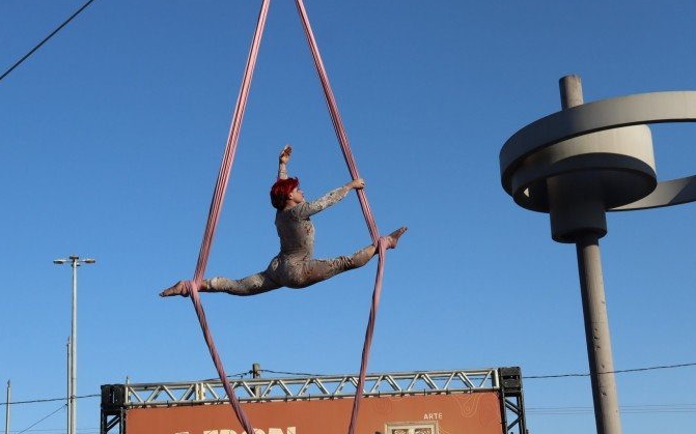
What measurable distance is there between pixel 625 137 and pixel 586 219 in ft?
7.34

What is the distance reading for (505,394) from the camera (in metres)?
22.8

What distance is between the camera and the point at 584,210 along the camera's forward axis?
2477 centimetres

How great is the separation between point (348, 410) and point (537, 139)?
712 centimetres

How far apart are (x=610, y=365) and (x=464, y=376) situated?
3.42m

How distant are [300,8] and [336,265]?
7.21ft

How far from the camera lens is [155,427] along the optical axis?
906 inches

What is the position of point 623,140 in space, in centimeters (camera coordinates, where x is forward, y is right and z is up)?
(2346, 598, 166)

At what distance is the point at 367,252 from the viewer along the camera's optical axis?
8.61 metres

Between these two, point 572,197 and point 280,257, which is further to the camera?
point 572,197

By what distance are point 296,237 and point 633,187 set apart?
17330 mm

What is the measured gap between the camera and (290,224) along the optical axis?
8454mm

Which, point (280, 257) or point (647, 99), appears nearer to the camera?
point (280, 257)

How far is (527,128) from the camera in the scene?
2321 cm

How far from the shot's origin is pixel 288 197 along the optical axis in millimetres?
8573

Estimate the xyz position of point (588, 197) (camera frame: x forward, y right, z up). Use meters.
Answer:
(24.87, 5.54, 0.45)

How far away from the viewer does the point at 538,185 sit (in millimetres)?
24931

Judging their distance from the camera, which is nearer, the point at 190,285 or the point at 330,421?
the point at 190,285

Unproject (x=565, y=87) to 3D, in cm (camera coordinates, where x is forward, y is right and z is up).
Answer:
(2461, 495, 295)

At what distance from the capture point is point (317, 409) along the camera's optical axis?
2318 cm

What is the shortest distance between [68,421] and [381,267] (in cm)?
2226
